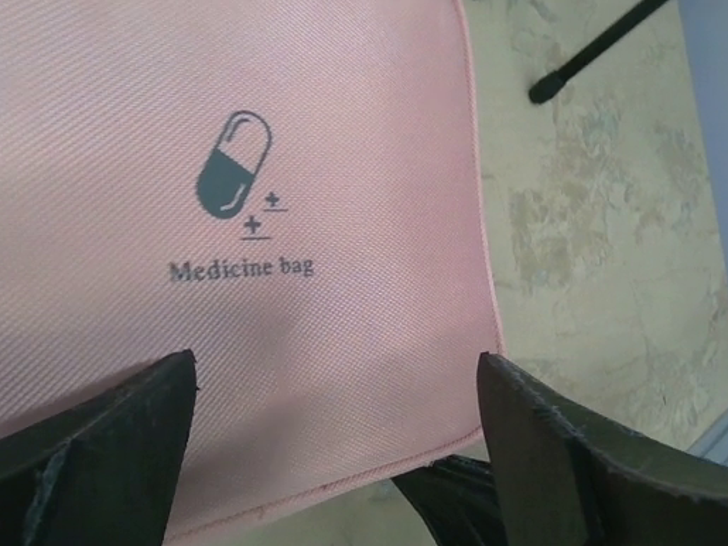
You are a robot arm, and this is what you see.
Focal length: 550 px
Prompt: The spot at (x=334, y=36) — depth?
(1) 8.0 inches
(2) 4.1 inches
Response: 1

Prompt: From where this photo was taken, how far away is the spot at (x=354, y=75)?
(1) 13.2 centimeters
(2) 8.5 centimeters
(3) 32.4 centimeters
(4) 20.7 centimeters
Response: 4

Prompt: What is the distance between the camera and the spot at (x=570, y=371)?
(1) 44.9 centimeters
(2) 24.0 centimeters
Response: 1

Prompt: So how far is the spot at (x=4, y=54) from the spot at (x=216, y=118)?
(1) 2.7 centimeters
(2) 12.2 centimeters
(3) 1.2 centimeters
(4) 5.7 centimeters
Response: 4

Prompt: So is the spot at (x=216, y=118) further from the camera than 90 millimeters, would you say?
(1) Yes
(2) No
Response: 1

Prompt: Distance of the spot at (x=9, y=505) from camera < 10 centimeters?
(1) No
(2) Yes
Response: 2

